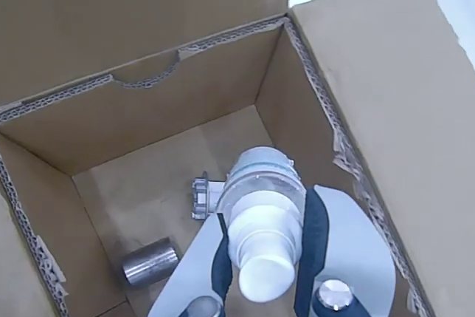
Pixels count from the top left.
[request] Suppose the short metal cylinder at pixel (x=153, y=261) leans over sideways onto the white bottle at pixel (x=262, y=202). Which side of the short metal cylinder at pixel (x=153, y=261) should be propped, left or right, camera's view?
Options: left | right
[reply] right
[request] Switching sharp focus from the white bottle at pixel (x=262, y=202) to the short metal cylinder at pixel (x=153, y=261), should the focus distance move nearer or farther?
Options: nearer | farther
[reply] farther
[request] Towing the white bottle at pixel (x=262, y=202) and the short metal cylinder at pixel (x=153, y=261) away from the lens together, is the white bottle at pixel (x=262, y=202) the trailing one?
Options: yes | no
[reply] yes
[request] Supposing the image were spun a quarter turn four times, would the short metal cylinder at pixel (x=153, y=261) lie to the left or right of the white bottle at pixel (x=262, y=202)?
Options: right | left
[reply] left
